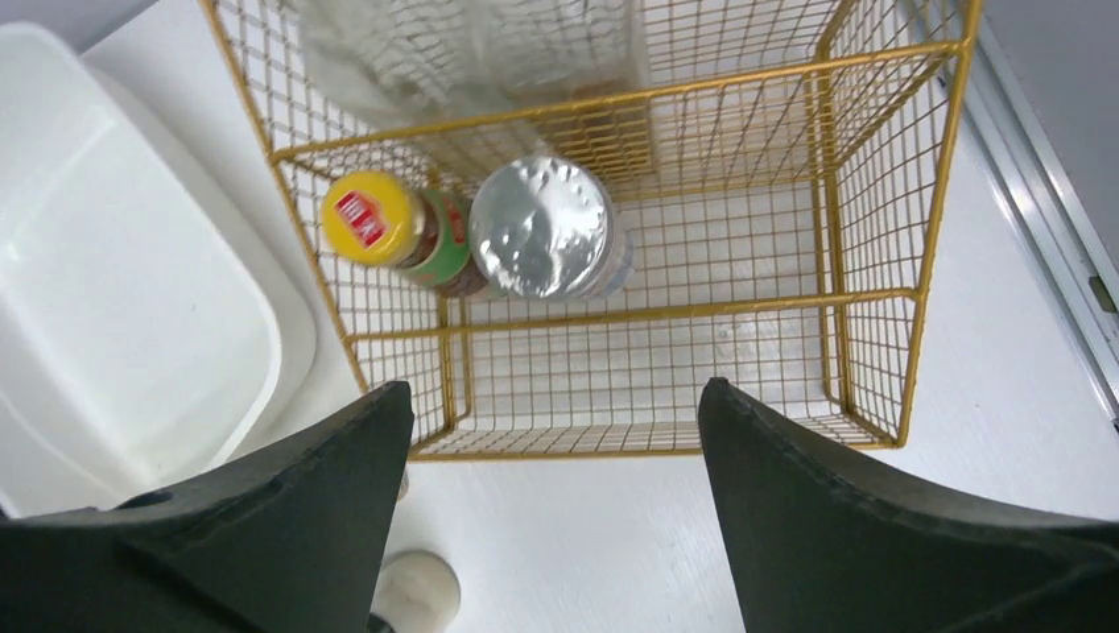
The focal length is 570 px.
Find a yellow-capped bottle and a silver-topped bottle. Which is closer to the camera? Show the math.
Yellow-capped bottle: at (383, 223), depth ~ 18.9 cm
Silver-topped bottle: at (541, 223), depth ~ 21.9 cm
Compare the depths: 18.9 < 21.9
Answer: yellow-capped bottle
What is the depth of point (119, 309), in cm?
49.0
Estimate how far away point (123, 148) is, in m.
0.48
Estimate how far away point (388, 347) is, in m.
0.44
